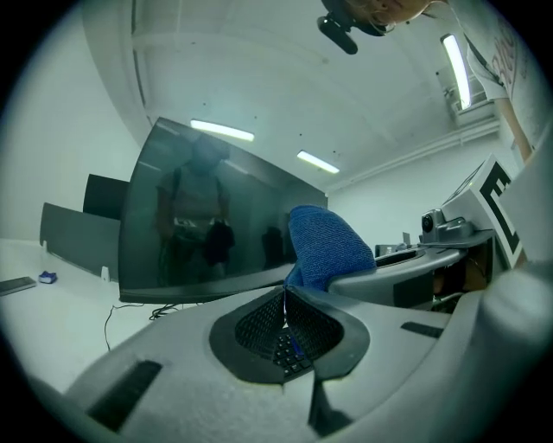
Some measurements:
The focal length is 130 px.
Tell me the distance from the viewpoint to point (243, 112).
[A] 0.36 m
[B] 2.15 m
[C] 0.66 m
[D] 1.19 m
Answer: [B] 2.15 m
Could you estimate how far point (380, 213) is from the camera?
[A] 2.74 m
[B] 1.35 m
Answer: [A] 2.74 m
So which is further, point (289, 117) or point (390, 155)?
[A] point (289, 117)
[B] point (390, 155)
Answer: [B] point (390, 155)
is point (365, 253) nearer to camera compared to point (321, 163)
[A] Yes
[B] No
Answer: [A] Yes
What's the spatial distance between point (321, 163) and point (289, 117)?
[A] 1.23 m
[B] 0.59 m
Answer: [A] 1.23 m
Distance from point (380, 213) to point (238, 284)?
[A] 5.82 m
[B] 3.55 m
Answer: [B] 3.55 m
